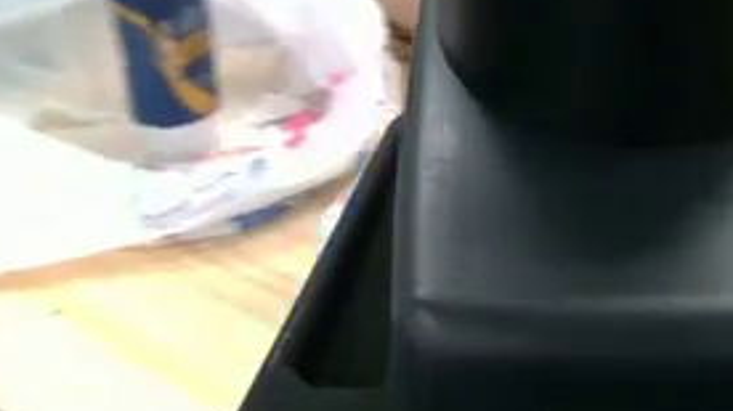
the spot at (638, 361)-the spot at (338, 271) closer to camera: The spot at (638, 361)
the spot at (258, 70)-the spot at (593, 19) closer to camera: The spot at (593, 19)
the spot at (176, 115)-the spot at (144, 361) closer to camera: The spot at (144, 361)
